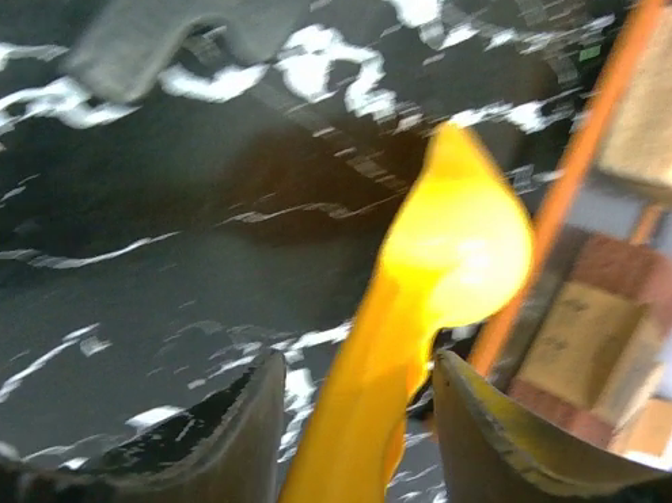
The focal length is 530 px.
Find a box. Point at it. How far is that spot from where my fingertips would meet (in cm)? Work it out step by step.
Where the fingertips would meet: pixel (361, 363), depth ≈ 14.9 cm
Box: pixel (596, 346), depth ≈ 34.8 cm
Ahead = object depth - fingertip depth = 34.8 - 14.9 = 19.9 cm
Right of the fingertips ≈ 15.2 cm
Down from the fingertips ≈ 1.5 cm
Distance = √(ahead² + right² + down²) = √(19.9² + 15.2² + 1.5²) = 25.1 cm
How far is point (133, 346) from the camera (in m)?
0.182
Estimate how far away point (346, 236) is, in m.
0.234
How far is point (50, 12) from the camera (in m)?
0.132
